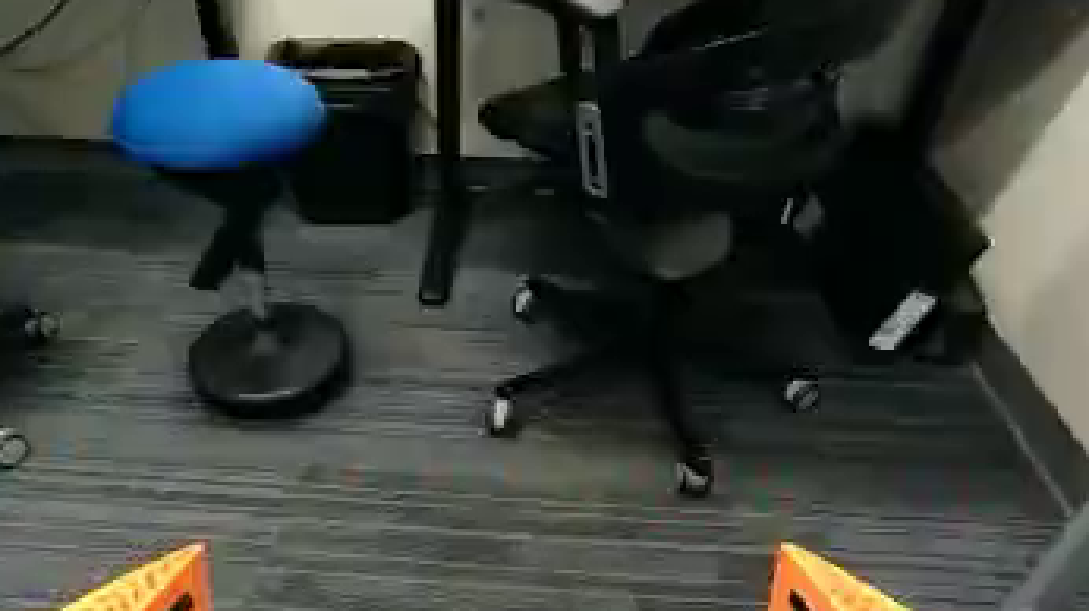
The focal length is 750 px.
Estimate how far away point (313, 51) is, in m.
1.915
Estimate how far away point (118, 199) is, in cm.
212.2
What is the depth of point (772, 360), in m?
1.608
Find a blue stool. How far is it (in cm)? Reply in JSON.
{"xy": [221, 124], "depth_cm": 109.1}
